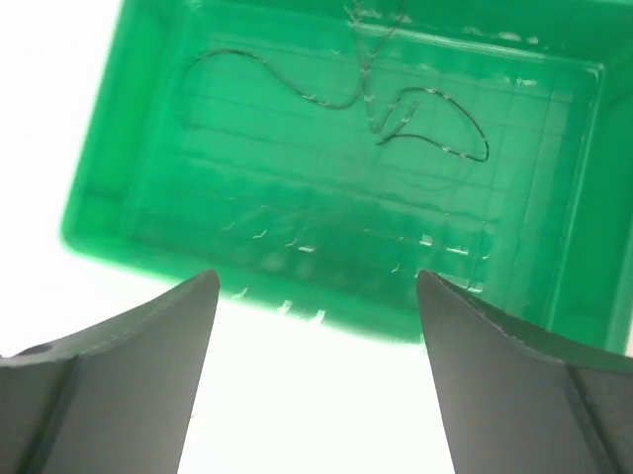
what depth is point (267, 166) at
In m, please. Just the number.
0.315
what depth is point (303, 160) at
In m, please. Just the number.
0.312
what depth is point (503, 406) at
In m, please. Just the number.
0.081
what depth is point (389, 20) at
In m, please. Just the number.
0.309
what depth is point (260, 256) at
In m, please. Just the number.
0.307
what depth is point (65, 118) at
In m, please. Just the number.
0.348
